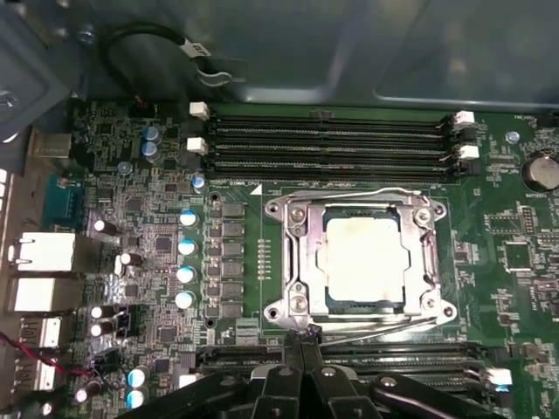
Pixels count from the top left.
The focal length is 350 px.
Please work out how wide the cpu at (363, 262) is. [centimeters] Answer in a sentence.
Width-wise, the cpu at (363, 262) comes in at 4.9 cm.

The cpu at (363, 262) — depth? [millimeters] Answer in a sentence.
The cpu at (363, 262) has a depth from the camera of 182 mm.

